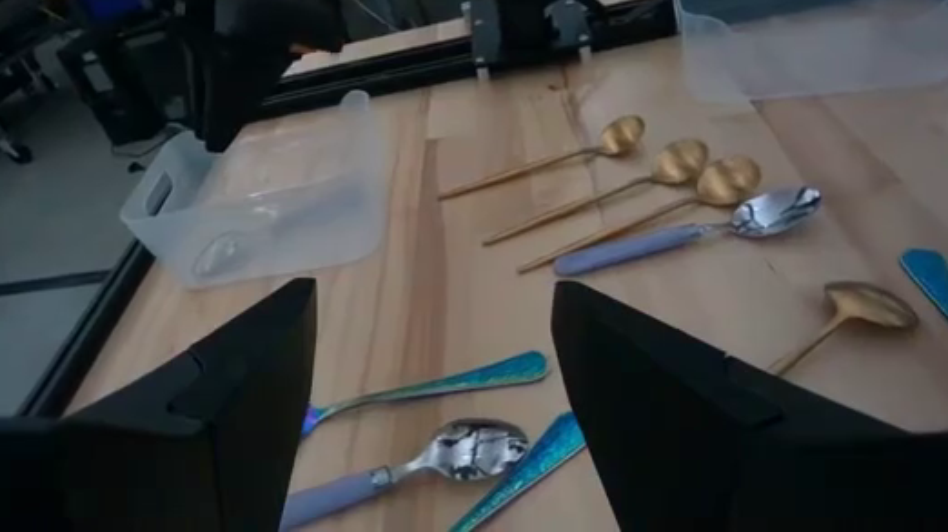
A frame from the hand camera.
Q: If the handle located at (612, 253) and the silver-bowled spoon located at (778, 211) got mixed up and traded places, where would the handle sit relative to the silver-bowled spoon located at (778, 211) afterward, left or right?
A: right
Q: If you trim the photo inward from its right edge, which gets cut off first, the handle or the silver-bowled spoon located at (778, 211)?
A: the silver-bowled spoon
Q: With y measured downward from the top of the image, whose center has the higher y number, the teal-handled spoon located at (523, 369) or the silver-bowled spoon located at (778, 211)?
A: the teal-handled spoon
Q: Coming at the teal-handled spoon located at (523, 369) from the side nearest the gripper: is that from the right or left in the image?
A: left
